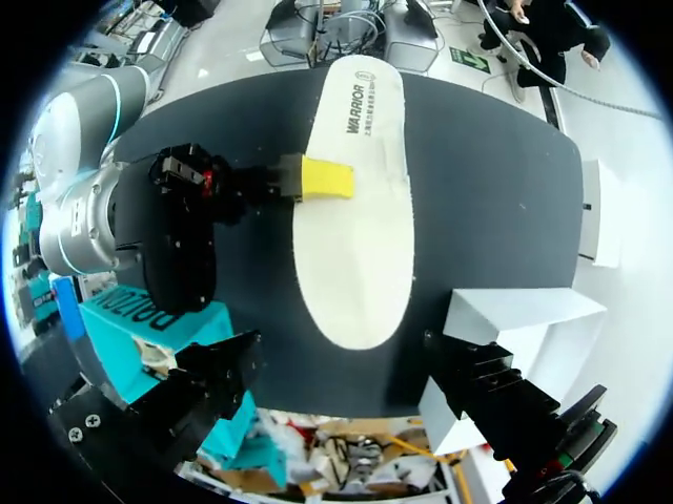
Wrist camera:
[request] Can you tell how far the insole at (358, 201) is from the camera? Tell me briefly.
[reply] The depth of the insole at (358, 201) is 5.8in.
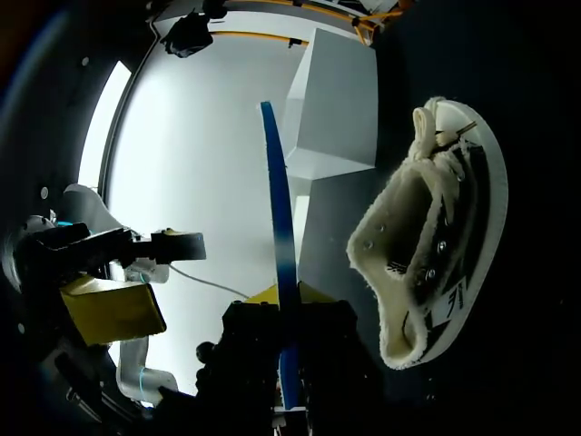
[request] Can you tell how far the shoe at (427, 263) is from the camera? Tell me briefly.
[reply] The depth of the shoe at (427, 263) is 3.3in.
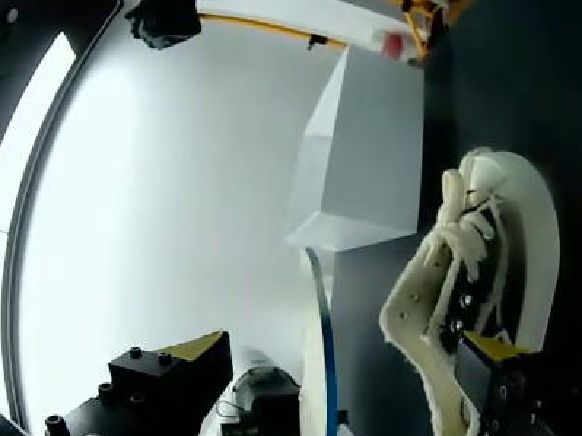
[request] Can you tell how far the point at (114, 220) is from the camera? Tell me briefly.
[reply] The depth of the point at (114, 220) is 59.9in.
